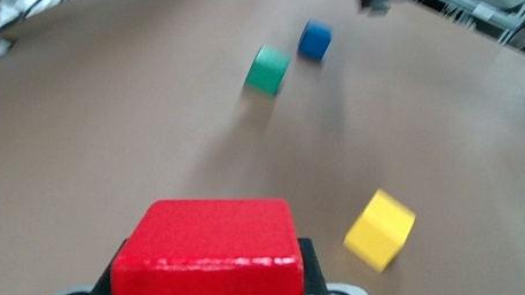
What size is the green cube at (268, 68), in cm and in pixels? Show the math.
Actual size ≈ 6.4 cm
Opposite edges: (260, 89), (276, 50)
Size in pixels = √((276 - 260)² + (89 - 50)²) = 42 px
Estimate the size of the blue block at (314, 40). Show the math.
Actual size ≈ 6.5 cm
Opposite edges: (308, 56), (322, 24)
Size in pixels = √((322 - 308)² + (56 - 24)²) = 35 px
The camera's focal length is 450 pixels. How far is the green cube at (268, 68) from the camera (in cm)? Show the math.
Distance = focal length × actual size / size in pixels = 450 × 6.4 / 42 = 68.6 cm
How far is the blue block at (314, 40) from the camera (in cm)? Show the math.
Distance = focal length × actual size / size in pixels = 450 × 6.5 / 35 = 83.6 cm
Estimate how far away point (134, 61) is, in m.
0.626
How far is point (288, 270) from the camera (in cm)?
11.0
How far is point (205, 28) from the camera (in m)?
0.793
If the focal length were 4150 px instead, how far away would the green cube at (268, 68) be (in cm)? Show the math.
Distance = focal length × actual size / size in pixels = 4150 × 6.4 / 42 = 632.4 cm
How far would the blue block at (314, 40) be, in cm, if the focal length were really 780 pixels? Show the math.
Distance = focal length × actual size / size in pixels = 780 × 6.5 / 35 = 144.9 cm
